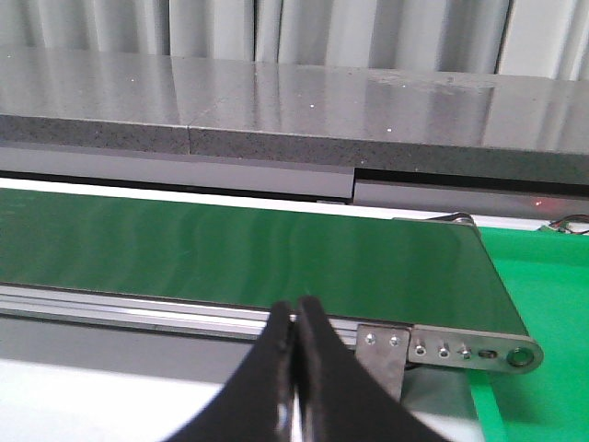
camera range to the green conveyor belt at 231,250 = 37.0 cm
measured depth of the green mat at 543,295 = 44.4 cm
point 529,26 z-depth = 105.1 cm
